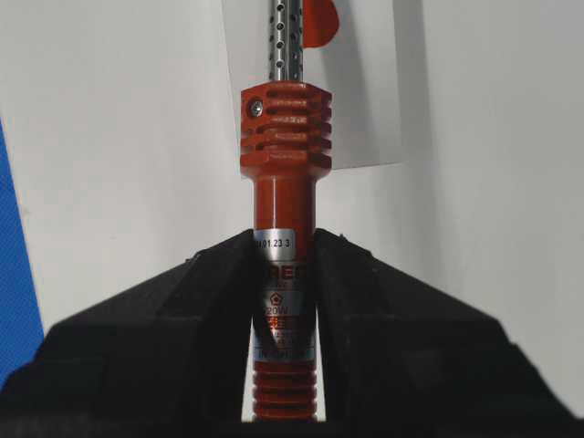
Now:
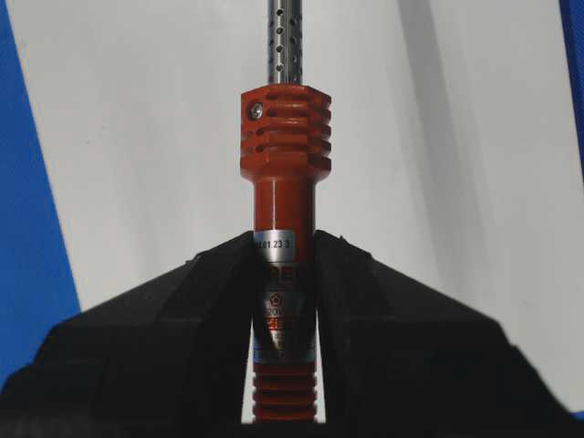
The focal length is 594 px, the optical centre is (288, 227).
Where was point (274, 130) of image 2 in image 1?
moved
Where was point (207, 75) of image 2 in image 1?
hidden
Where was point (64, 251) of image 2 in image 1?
hidden
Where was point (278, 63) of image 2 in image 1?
moved
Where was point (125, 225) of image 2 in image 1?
hidden
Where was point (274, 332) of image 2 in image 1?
moved
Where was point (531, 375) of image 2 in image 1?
on the gripper
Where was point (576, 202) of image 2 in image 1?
out of view
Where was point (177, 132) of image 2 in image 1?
hidden
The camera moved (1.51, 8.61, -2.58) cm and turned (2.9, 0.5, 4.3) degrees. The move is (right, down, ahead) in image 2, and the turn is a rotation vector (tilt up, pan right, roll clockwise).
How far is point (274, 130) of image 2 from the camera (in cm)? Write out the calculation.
Same point in image 1: it moved, so can't triangulate
Depth by eye ≈ 15.0 cm
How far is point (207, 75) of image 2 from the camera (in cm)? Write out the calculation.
Same point in image 1: hidden, so can't triangulate
Depth by eye ≈ 25.5 cm
